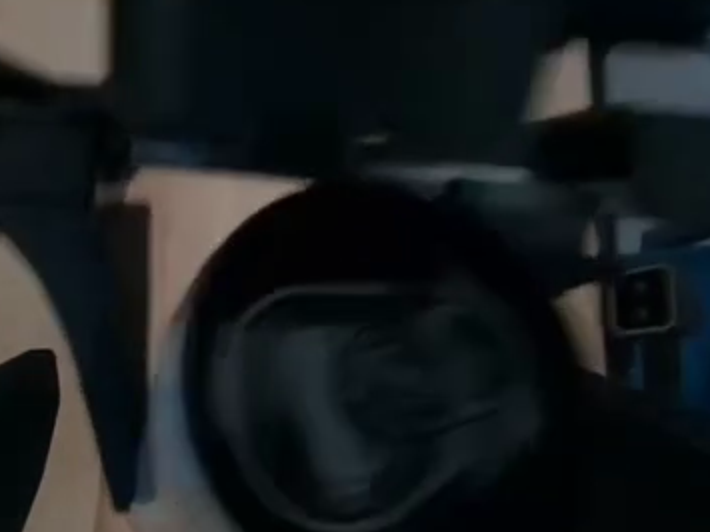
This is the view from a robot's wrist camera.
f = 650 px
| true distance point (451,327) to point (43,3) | 35.2cm. |
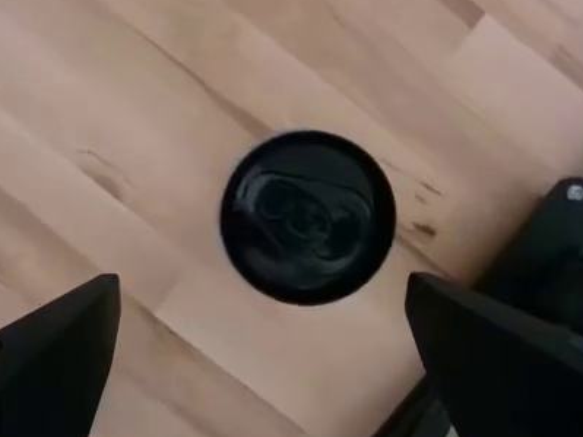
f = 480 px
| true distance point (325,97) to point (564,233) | 16.0cm. |
